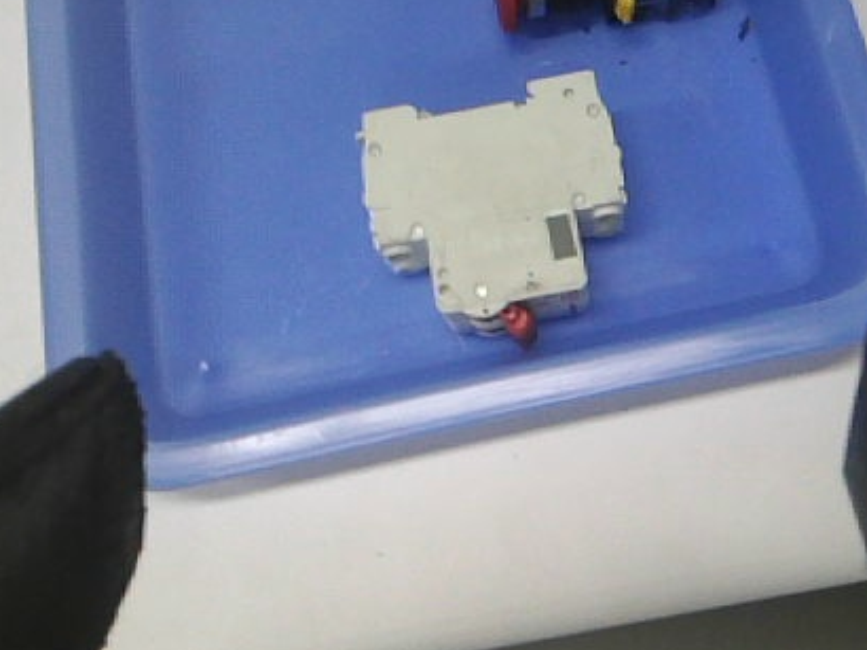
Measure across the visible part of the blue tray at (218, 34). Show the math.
Actual size: about 26.6 cm
Edge pixels: (35, 105), (865, 57)
Apparent size = sqrt((865 - 35)^2 + (105 - 57)^2) = 831 px
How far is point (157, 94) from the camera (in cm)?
37.0
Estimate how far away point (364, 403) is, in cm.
30.2
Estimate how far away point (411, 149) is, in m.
0.315
